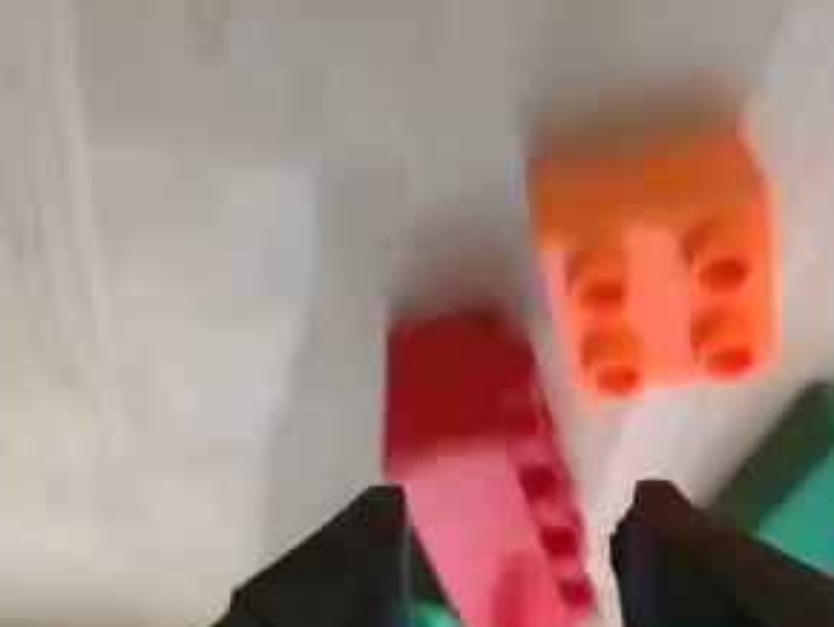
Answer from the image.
Prompt: Which horizontal direction does the orange block near (648, 211) take toward the red block near (475, 464) in this image, right or left?
Response: left

Prompt: Compared with 2 centimeters, is the orange block near (648, 211) narrower?
Response: no

Prompt: Down or up in the picture: which way must the red block near (475, 464) go to end up at the orange block near (648, 211)?
Response: up

